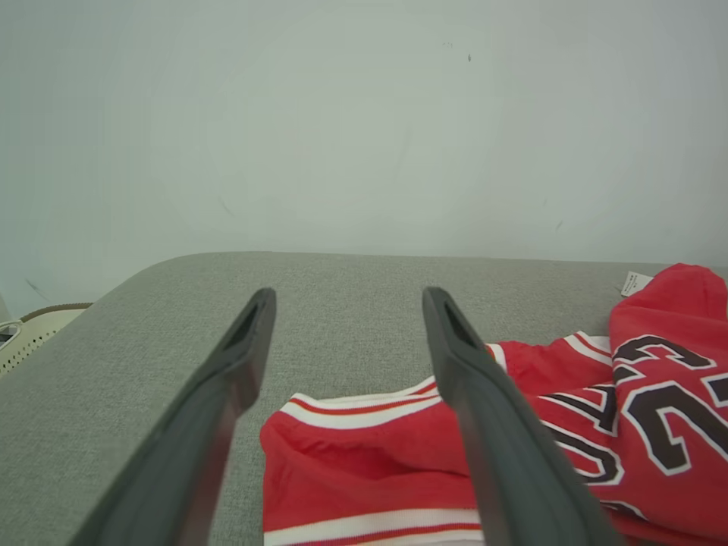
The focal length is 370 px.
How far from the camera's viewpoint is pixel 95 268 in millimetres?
649

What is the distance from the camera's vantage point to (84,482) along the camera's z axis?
0.186 meters

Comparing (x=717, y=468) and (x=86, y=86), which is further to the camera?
(x=86, y=86)

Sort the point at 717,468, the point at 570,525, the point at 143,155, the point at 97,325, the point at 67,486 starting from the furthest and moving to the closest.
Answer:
1. the point at 143,155
2. the point at 97,325
3. the point at 67,486
4. the point at 717,468
5. the point at 570,525

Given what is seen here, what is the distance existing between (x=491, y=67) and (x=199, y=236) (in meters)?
0.516

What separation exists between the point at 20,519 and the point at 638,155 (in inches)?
30.08

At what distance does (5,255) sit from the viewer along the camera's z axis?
2.114 ft

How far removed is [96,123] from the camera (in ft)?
1.819

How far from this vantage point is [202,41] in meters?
0.513

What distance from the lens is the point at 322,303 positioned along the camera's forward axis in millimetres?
341

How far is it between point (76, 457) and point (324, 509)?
155 mm

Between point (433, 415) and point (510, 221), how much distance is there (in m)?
0.490

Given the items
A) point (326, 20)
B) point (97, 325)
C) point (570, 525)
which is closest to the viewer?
point (570, 525)

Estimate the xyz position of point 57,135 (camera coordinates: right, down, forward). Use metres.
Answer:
(-0.495, -0.224, 0.561)

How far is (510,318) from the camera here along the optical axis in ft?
1.050

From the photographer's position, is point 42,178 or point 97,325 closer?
point 97,325

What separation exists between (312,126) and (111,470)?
0.494 m

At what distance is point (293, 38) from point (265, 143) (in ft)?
0.484

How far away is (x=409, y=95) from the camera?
21.07 inches

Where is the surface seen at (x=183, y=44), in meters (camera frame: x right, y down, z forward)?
(-0.257, -0.327, 0.515)

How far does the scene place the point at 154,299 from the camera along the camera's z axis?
0.365 m

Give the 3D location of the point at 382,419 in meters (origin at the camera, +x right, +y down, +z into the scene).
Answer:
(0.009, 0.073, 0.181)

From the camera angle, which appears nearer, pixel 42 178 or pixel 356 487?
pixel 356 487
